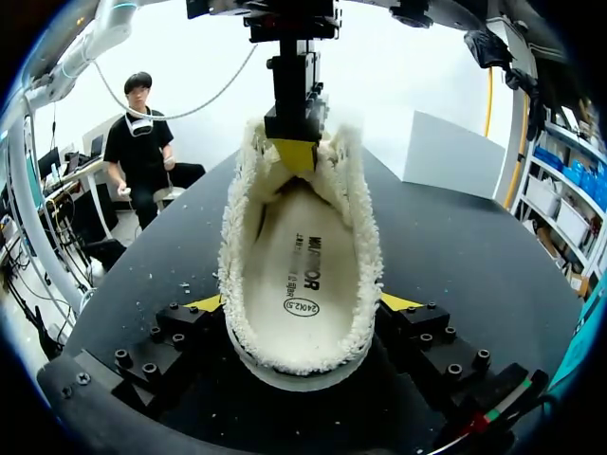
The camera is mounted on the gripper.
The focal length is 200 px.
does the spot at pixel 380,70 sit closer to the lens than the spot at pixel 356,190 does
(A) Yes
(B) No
(B) No
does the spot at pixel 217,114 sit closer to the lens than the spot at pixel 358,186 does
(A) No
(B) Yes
(A) No
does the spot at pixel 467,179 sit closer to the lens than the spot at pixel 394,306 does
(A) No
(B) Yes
(A) No
